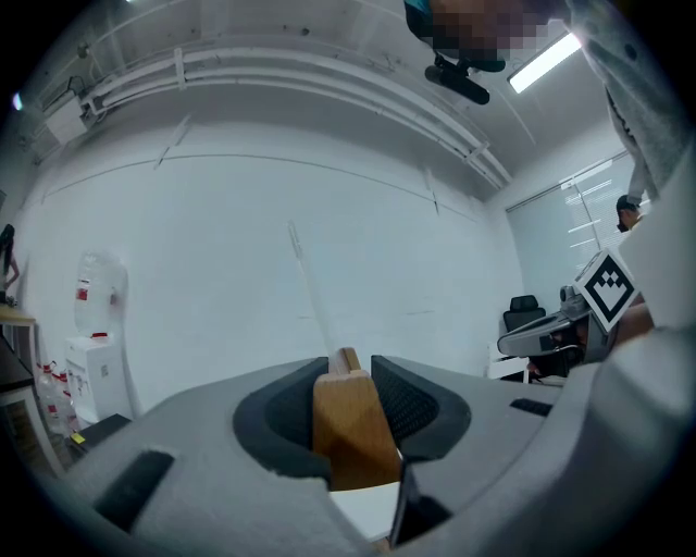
How far apart are the spot at pixel (461, 226) and the spot at pixel (380, 235) in real space, point to point in cm?
Looks like 121.6 centimeters.
What depth does the camera see the spot at pixel (400, 197) at in cm?
Around 134.0 centimeters.
Of the spot at pixel (380, 235) and the spot at pixel (461, 226), is the latter farther from the camera? Reply YES or NO.
YES
Is the spot at pixel (337, 156) less than 70 centimeters out from the lens? Reply YES or NO.
NO
Distance of the spot at pixel (397, 331) from the lens in cm?
It's about 105.8 centimeters away.
